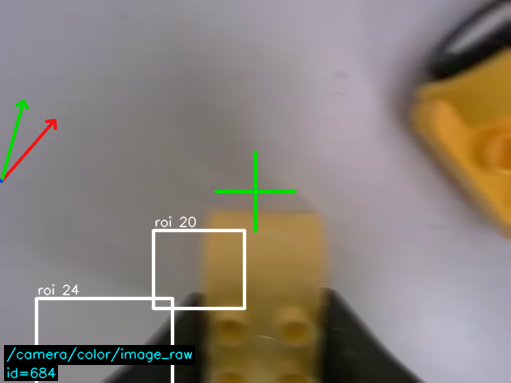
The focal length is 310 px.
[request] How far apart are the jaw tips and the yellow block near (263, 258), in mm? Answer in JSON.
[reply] {"answer_mm": 28}
